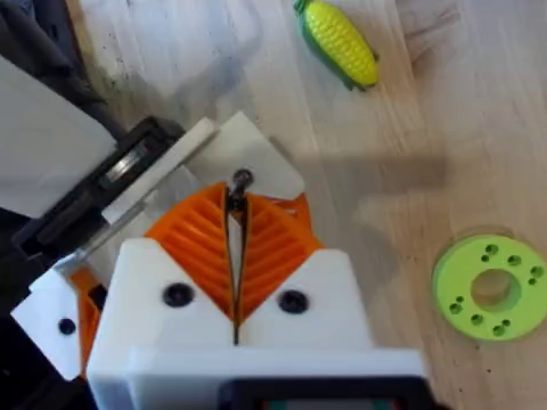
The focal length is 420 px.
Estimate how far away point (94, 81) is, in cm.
41.9
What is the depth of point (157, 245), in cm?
16.7
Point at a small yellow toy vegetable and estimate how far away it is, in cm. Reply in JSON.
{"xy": [329, 33], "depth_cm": 34.7}
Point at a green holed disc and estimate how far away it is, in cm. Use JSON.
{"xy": [499, 318], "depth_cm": 35.1}
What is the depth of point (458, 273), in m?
0.354
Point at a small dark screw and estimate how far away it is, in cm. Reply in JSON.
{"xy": [292, 300], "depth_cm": 13.6}
